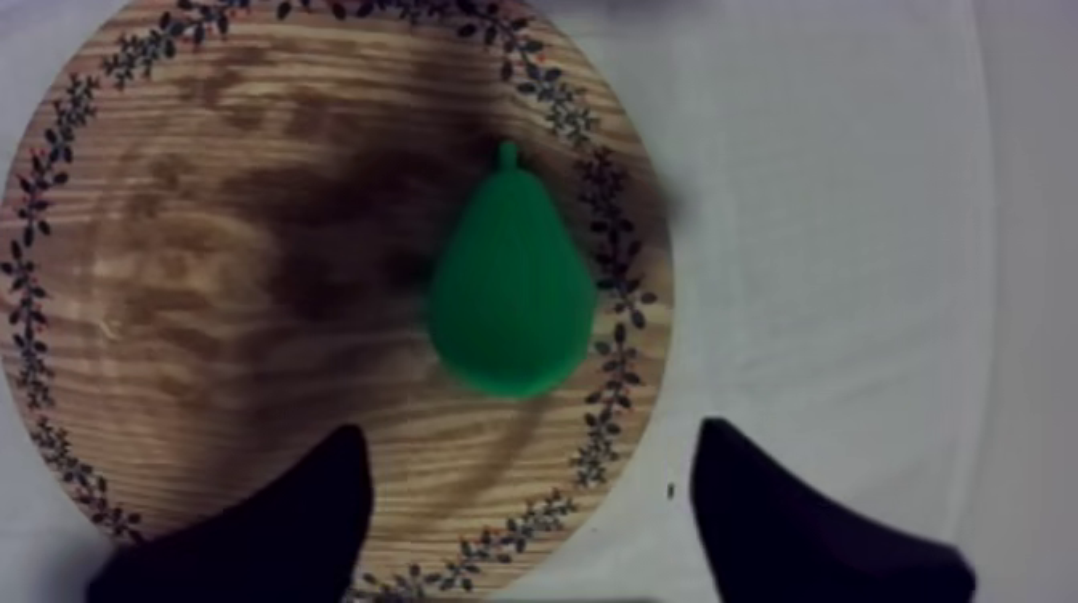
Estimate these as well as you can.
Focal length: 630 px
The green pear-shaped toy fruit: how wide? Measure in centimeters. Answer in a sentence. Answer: For the green pear-shaped toy fruit, the width is 5.5 cm.
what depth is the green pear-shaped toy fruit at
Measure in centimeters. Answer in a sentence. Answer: The green pear-shaped toy fruit appears at a camera distance of 20.3 cm.
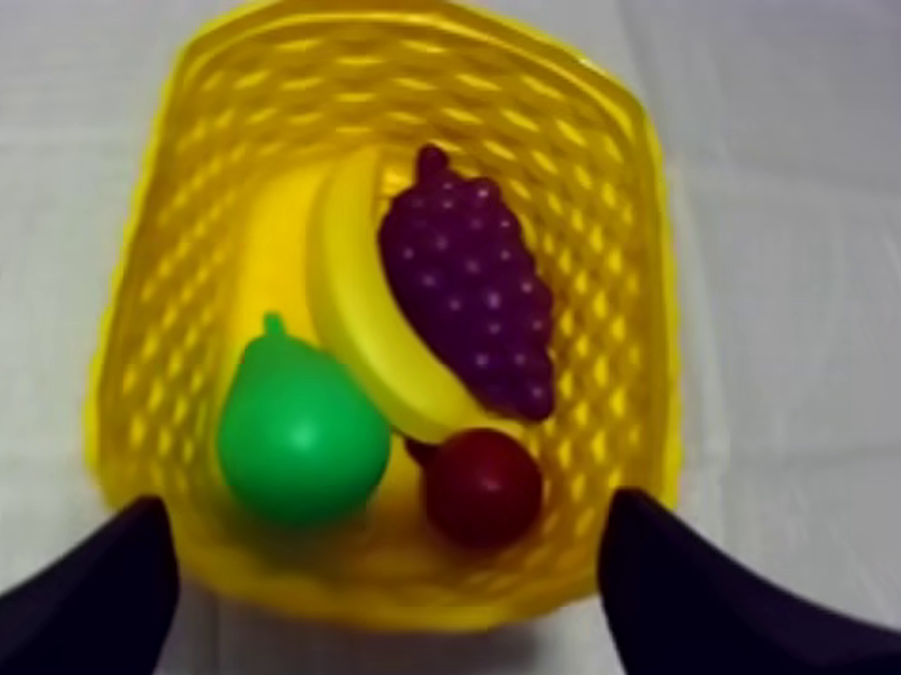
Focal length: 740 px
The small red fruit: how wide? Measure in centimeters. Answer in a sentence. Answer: For the small red fruit, the width is 4.3 cm.
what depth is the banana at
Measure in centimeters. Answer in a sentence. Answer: The banana appears at a camera distance of 29.4 cm.
